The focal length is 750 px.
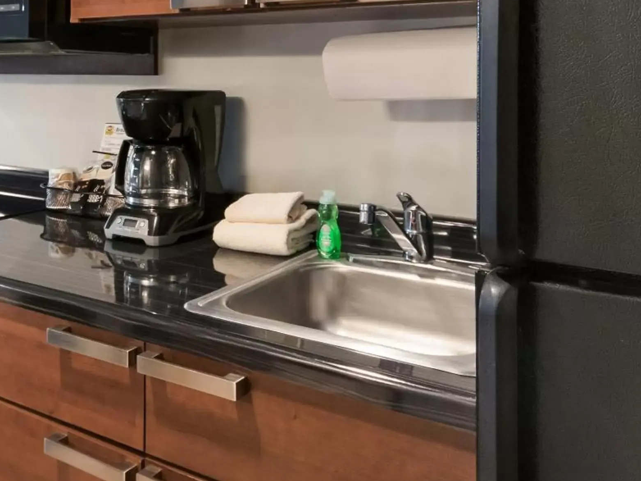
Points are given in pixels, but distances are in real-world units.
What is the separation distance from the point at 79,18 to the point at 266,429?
1.03 metres

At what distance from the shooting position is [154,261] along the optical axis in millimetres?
1456

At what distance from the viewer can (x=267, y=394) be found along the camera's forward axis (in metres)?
1.04

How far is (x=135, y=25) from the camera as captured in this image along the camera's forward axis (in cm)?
174

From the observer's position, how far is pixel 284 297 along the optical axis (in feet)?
4.68

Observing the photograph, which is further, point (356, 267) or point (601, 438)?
point (356, 267)

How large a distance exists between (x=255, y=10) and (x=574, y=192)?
837 mm

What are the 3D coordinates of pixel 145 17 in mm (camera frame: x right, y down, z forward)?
(-367, -468, 1515)

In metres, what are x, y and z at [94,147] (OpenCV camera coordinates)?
(-0.63, -0.26, 2.03)

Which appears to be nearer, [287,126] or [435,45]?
[435,45]

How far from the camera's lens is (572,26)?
69 cm

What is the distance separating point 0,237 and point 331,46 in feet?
2.75

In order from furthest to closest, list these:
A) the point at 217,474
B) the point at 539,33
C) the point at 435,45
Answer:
the point at 435,45, the point at 217,474, the point at 539,33

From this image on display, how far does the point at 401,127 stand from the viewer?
1.61 metres

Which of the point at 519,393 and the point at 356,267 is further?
the point at 356,267

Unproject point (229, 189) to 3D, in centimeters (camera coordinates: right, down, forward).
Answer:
(-23, -13, 185)

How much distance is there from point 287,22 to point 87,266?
2.36 ft

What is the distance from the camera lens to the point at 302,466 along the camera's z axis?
3.37 feet

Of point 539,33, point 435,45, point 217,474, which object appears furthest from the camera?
point 435,45

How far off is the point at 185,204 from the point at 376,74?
52 cm

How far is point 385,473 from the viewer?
3.21 feet

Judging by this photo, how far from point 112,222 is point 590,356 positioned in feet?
3.73

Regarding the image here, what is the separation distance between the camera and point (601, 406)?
2.39 feet
